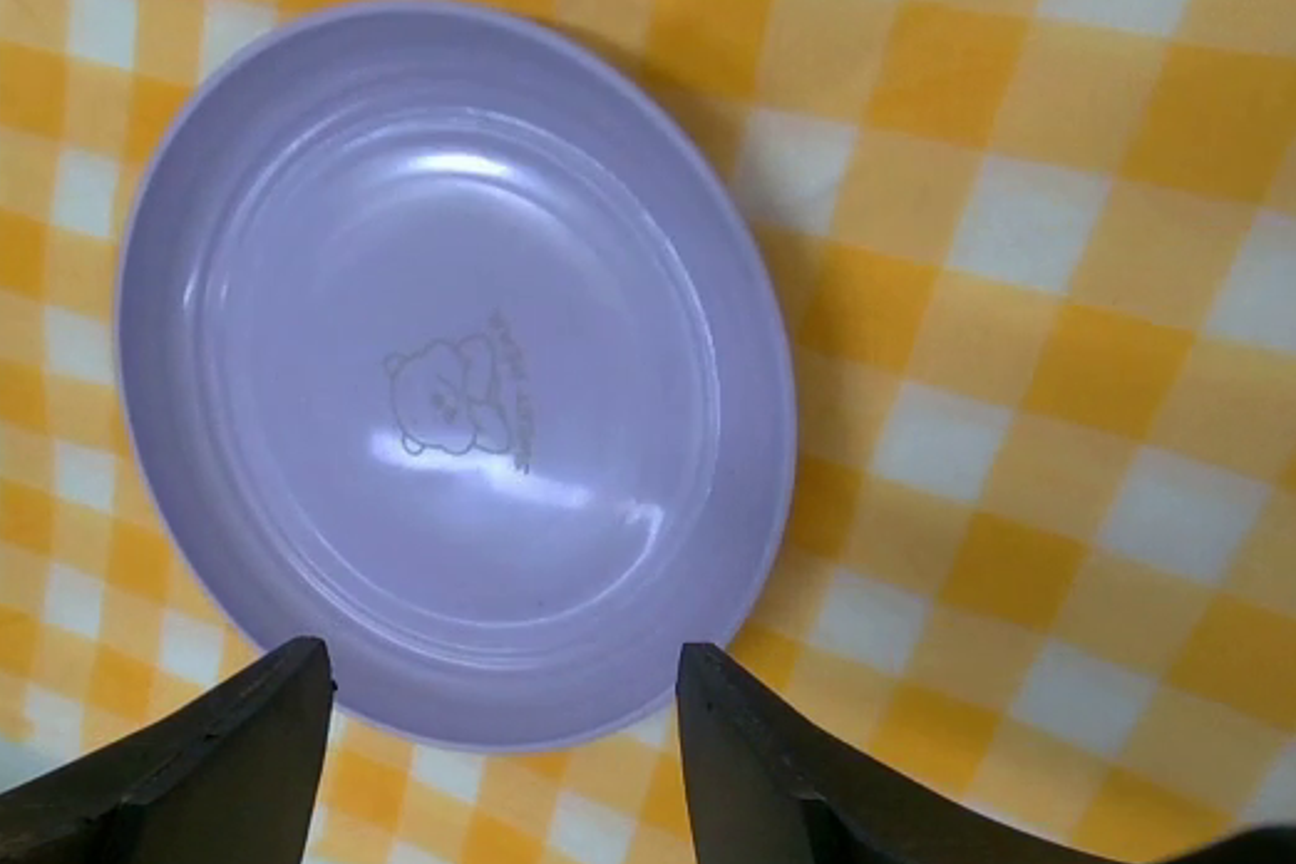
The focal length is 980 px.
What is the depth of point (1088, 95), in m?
0.195
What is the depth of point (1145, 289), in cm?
20.3
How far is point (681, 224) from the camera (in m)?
0.222
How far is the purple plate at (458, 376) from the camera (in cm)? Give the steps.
Actual span ≈ 19.6 cm
Edges: (455, 6), (455, 743)
Span in the image = 743 - 6 = 737 px
Distance from the camera = focal length * actual span / span in the image = 980 * 19.6 / 737 = 26.1 cm
